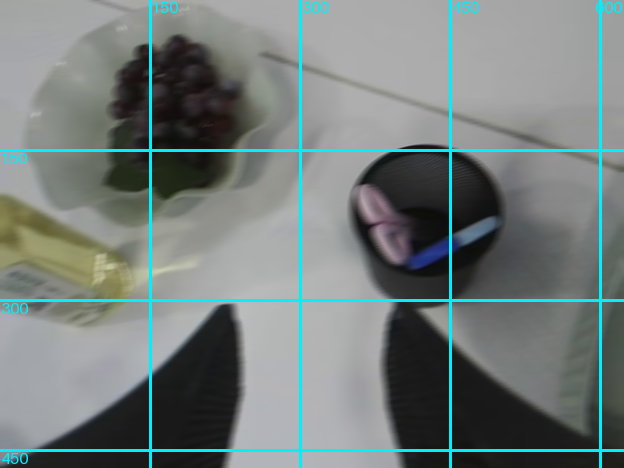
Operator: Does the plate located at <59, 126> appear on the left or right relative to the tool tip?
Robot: left
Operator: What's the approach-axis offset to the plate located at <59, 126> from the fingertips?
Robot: 33.2 centimetres
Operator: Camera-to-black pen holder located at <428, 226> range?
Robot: 36.0 centimetres
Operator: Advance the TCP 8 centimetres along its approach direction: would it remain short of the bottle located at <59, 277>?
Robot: yep
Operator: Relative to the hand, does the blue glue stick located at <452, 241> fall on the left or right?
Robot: right
